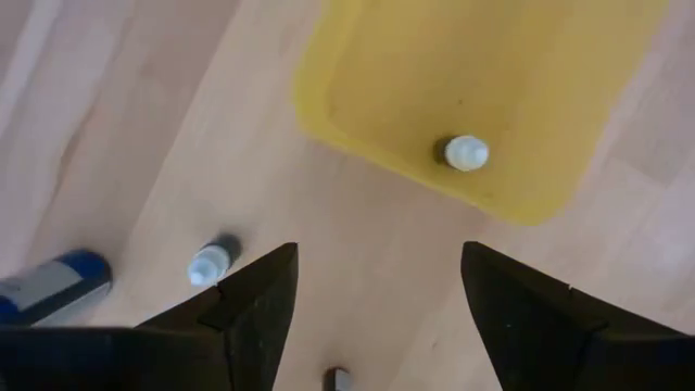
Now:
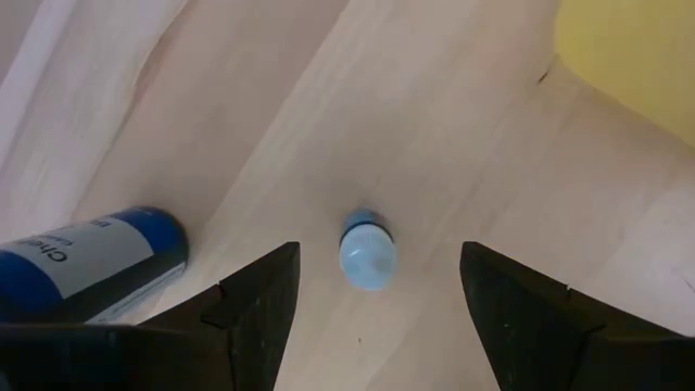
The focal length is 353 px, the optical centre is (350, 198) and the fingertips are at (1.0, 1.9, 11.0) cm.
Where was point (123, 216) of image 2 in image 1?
[61, 257]
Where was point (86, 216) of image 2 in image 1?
[36, 260]
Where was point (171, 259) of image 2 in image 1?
[96, 280]
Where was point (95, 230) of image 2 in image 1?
[40, 271]
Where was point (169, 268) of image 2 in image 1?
[96, 287]
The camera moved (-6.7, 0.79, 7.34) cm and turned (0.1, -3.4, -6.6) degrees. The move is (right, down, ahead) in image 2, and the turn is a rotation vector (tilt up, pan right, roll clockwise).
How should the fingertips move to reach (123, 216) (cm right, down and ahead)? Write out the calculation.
Same point in image 1: (61, 257)
Lens distortion: small, but the point shifts too little to triangulate reliably
Depth ≈ 11.6 cm
Right of the camera = (x - centre x) · depth / focal length = (123 - 350) · 11.6 / 353 = -7.5 cm
Down from the camera = (y - centre y) · depth / focal length = (216 - 198) · 11.6 / 353 = 0.6 cm
From the fingertips = (right, down, depth) - fingertips = (-7.5, 0.6, 11.6) - (1.0, 1.9, 11.0) = (-8.5, -1.3, 0.6) cm
Between the fingers? no
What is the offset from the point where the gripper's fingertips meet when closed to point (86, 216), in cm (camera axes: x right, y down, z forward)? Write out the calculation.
Same point in image 1: (36, 260)
Lens distortion: small, but the point shifts too little to triangulate reliably
Depth ≈ 12.9 cm
Right of the camera ≈ -9.8 cm
Down from the camera ≈ 0.7 cm
From the fingertips = (right, down, depth) - fingertips = (-9.8, 0.7, 12.9) - (1.0, 1.9, 11.0) = (-10.8, -1.2, 1.9) cm
Between the fingers? no
